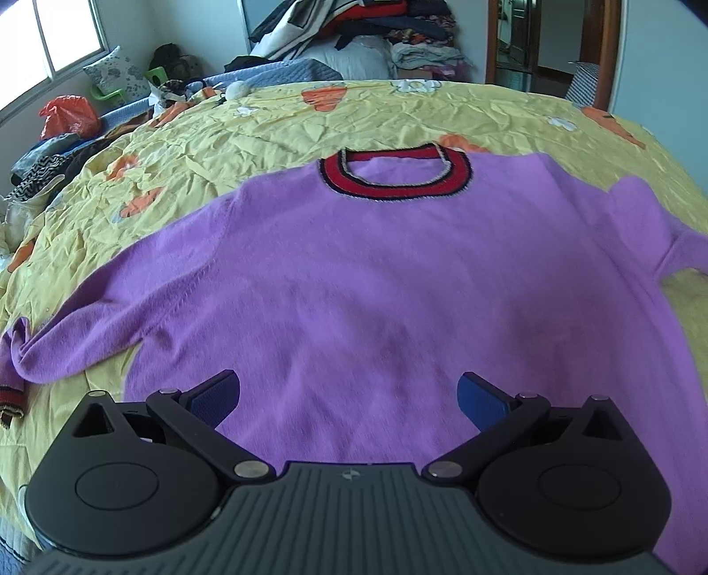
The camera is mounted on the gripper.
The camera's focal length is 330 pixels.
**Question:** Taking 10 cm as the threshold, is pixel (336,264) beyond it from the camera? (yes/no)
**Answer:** Yes

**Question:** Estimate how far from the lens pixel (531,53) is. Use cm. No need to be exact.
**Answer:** About 255 cm from the camera.

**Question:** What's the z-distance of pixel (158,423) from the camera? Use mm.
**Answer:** Somewhere near 78 mm.

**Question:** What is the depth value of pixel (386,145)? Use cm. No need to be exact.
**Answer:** It's roughly 40 cm from the lens.

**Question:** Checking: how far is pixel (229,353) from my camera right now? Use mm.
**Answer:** That's 233 mm.

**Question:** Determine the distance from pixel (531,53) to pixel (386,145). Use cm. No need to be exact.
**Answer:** It's about 391 cm.

